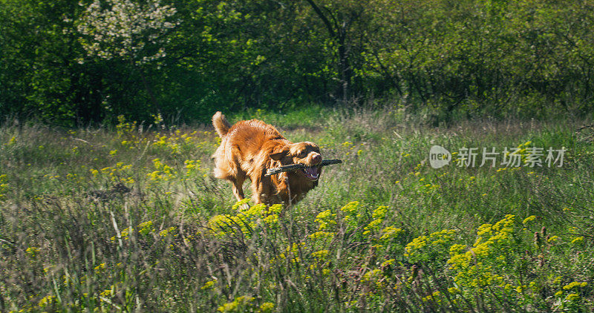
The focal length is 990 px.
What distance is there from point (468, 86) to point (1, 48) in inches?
417

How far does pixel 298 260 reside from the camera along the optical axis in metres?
6.71

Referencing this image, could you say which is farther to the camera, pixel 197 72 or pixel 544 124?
pixel 197 72

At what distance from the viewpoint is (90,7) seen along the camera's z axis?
70.2ft

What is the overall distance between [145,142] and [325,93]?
15.8 m

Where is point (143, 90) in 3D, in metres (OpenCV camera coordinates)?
(-3.84, -1.66, 24.86)

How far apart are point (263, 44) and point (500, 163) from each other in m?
20.0

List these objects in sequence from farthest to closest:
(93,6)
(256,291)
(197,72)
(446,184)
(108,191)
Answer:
(197,72), (93,6), (446,184), (108,191), (256,291)

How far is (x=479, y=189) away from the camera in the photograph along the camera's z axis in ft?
36.0

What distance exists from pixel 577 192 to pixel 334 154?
451cm

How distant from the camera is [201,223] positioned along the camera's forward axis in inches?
346

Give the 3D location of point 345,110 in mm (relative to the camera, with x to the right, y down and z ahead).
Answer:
(966, -907, 19719)

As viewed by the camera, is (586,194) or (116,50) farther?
(116,50)

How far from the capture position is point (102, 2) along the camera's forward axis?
23.3 m

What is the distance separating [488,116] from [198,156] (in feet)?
19.3

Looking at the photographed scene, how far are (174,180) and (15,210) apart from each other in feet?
19.3

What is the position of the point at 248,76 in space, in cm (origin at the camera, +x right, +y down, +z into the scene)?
(-163, -270, 3325)

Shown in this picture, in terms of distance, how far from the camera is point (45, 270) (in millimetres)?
6008

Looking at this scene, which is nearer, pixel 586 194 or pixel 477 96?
pixel 586 194

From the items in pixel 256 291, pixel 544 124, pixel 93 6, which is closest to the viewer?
pixel 256 291

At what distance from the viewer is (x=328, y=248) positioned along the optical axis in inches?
274

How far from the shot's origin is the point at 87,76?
76.2 feet

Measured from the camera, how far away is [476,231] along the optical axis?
8953 millimetres
